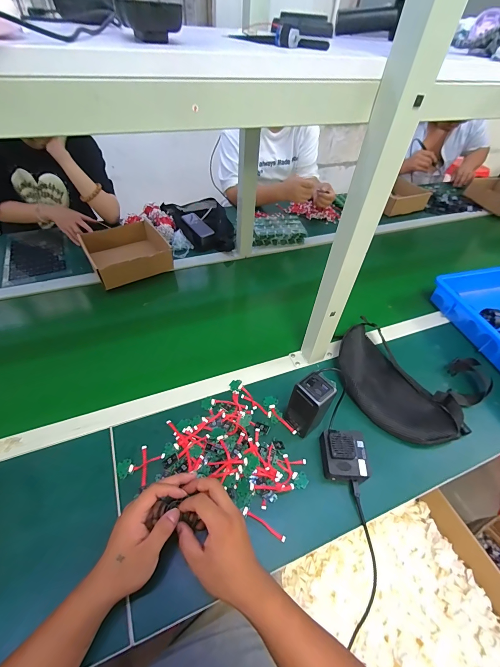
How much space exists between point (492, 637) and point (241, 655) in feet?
2.217

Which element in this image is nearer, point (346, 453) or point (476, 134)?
point (346, 453)

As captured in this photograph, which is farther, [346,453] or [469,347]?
[469,347]

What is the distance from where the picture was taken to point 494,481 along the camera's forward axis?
4.101 feet

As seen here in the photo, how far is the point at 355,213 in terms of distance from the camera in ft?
1.354

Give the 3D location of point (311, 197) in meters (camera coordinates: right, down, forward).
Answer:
(0.223, -0.490, 1.054)

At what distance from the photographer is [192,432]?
53.1 cm

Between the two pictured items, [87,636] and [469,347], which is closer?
[87,636]

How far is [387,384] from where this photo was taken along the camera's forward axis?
617 mm

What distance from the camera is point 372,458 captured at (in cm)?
53.5

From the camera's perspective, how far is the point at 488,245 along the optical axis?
1.501m

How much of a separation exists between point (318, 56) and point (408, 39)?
0.091 m

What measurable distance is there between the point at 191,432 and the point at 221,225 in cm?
69.8

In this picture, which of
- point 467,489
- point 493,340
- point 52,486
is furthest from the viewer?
point 467,489

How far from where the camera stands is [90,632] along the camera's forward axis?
33.9cm

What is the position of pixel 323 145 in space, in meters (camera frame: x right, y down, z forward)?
(0.309, -0.794, 1.234)

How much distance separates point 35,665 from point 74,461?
245mm

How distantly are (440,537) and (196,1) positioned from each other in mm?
2388

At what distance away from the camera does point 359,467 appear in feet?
1.591

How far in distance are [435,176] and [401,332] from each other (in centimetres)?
135.7

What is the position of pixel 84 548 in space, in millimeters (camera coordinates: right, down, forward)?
(-243, 316, 431)

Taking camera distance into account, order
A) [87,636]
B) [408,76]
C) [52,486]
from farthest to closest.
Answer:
[52,486] → [87,636] → [408,76]

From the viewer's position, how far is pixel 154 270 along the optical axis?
2.728ft
